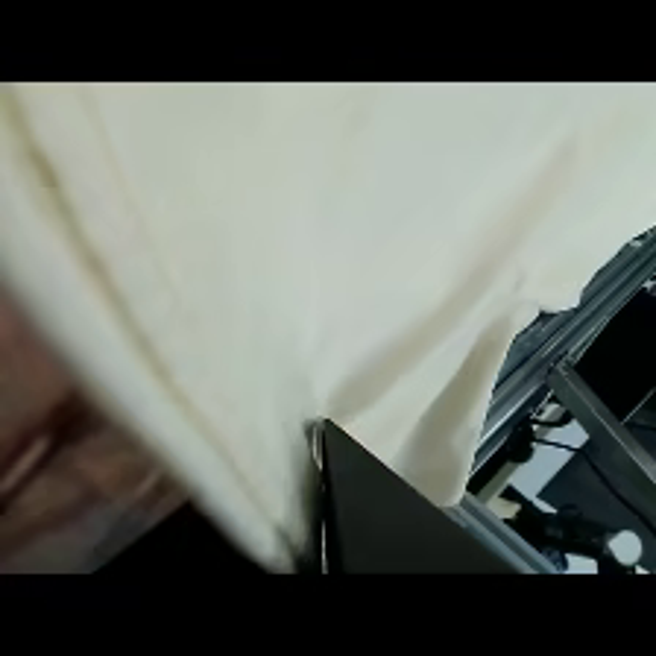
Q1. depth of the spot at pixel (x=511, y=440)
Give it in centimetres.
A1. 70.4 centimetres

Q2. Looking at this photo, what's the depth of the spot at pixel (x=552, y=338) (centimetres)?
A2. 54.6 centimetres

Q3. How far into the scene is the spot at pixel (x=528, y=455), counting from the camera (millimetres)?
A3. 699 millimetres

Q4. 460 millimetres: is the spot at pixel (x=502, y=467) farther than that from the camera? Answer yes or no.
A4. yes

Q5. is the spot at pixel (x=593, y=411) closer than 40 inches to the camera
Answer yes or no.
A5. yes

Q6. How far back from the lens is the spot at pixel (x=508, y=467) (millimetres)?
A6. 708 millimetres

